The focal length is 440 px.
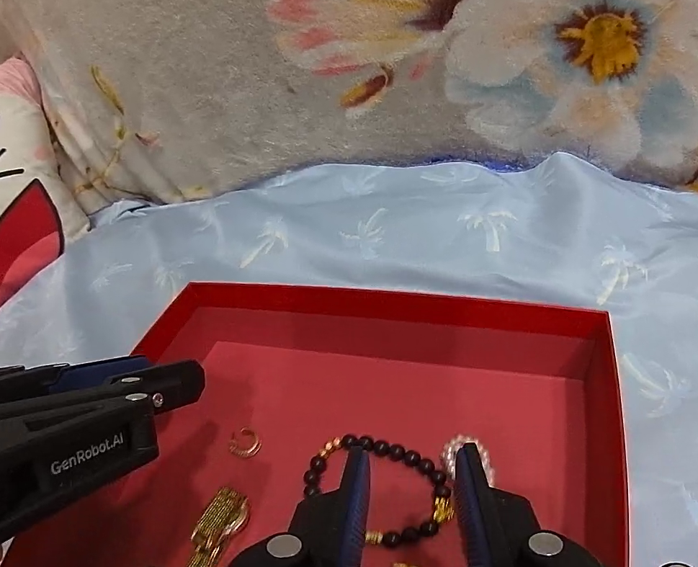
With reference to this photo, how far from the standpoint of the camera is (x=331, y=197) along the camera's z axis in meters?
0.393

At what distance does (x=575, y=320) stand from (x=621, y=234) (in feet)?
0.402

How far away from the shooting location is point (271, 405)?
0.784 feet

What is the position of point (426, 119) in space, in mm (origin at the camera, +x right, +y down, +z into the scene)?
(63, -145, 369)

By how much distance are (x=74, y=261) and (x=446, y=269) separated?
37.7cm

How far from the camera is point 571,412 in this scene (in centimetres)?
19.7

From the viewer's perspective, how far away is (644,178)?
32.9 cm

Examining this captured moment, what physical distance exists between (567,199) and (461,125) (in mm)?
118

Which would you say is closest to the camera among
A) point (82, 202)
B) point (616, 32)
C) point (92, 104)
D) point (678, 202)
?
point (616, 32)

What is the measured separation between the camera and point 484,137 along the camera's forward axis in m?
0.364

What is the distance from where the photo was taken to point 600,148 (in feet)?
1.070

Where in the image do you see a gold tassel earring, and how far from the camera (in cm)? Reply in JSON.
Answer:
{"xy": [218, 527], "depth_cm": 17.1}

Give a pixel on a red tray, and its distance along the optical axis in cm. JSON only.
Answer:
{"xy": [387, 303], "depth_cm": 22.8}

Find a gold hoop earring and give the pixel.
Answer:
(245, 442)

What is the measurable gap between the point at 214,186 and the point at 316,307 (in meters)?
0.303

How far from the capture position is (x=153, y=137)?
452 mm

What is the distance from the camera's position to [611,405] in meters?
0.152

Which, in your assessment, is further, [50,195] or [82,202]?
[82,202]

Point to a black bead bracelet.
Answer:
(387, 447)

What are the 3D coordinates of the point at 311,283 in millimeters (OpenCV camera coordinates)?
(-27, 0, 319)

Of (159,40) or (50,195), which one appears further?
(50,195)
